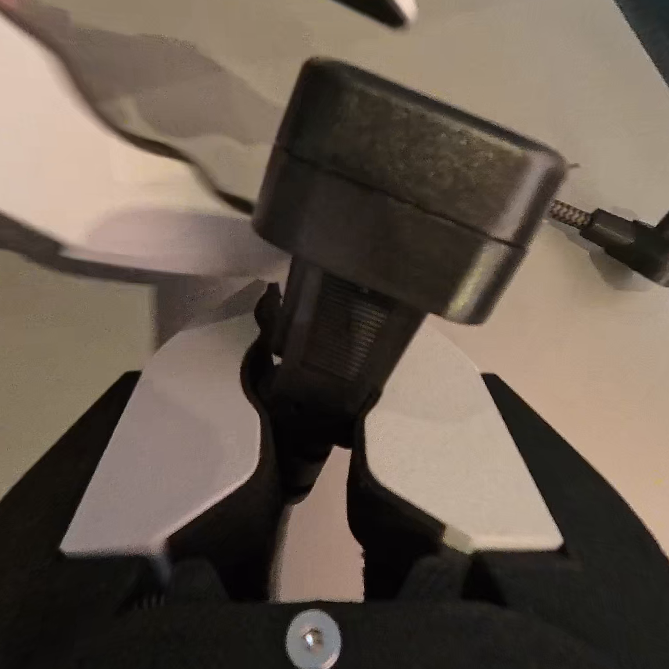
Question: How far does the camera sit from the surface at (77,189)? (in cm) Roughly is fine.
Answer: 8 centimeters

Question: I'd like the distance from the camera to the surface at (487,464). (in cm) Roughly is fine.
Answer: 8 centimeters

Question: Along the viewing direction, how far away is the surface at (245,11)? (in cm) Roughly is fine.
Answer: 22 centimeters

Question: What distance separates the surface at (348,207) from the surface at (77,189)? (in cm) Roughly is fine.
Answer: 5 centimeters

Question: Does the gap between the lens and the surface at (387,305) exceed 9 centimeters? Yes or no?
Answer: no

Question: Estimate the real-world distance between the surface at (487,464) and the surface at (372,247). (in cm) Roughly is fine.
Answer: 4 centimeters

